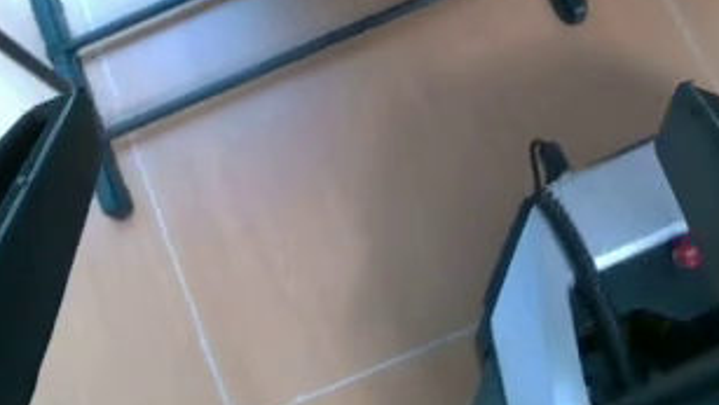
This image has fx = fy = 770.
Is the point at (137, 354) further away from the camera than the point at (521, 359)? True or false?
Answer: True.
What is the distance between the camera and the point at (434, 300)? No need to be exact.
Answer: The point at (434, 300) is at a depth of 112 centimetres.
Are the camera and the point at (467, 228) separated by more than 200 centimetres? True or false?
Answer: False.
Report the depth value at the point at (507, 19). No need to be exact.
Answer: The point at (507, 19) is at a depth of 117 centimetres.
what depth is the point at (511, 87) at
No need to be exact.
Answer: The depth of the point at (511, 87) is 115 centimetres.
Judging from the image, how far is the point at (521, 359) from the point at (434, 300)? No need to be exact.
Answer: The straight-line distance between the point at (521, 359) and the point at (434, 300) is 26 centimetres.
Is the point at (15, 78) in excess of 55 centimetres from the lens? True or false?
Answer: True.
